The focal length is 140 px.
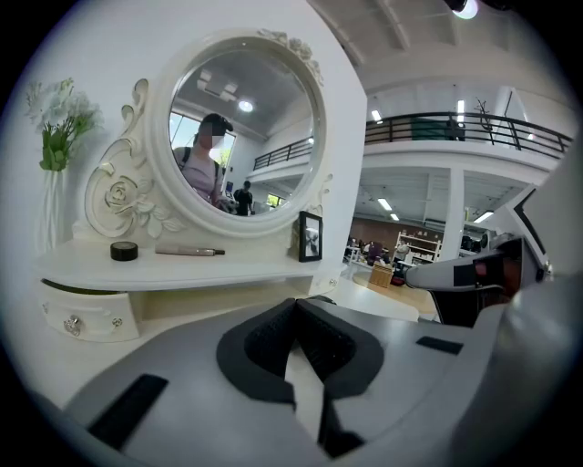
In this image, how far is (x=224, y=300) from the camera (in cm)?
27.0

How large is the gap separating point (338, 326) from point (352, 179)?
0.76 m

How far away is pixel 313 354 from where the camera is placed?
7.7 centimetres

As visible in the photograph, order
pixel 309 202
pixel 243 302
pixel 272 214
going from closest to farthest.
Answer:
pixel 243 302
pixel 272 214
pixel 309 202

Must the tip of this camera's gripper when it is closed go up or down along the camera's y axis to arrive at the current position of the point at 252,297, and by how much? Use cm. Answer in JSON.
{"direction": "down", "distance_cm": 10.7}

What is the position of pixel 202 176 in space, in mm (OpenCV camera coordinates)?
(-194, -120, 252)

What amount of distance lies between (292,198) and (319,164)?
0.16 meters

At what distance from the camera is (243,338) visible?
54mm

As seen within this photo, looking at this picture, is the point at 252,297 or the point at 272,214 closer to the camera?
the point at 252,297

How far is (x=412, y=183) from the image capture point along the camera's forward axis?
2476mm

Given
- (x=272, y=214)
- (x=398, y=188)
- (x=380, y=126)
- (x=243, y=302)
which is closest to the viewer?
(x=243, y=302)

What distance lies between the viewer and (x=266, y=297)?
0.33 meters

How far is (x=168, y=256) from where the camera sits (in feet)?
0.67

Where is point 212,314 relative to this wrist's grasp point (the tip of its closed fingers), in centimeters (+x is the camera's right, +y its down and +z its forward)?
(-16.1, 10.2, 10.9)

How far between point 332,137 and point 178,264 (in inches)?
23.51

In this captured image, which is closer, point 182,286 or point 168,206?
point 182,286

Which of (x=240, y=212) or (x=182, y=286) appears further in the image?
(x=240, y=212)

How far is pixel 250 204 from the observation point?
34.1 centimetres

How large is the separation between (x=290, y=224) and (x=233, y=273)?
23.4cm

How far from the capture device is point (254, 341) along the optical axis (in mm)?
60

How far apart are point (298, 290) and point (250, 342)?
37.0 centimetres

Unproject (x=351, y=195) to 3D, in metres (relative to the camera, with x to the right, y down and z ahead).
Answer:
(0.313, -0.200, 0.702)

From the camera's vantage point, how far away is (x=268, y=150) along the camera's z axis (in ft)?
1.17

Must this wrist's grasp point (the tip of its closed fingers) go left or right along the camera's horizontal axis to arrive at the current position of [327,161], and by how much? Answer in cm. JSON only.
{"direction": "right", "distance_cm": 11.5}

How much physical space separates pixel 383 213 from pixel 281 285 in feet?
15.87

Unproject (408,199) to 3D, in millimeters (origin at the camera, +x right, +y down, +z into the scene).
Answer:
(3318, -958, 3246)

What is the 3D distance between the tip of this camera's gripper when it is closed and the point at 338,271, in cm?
37.2
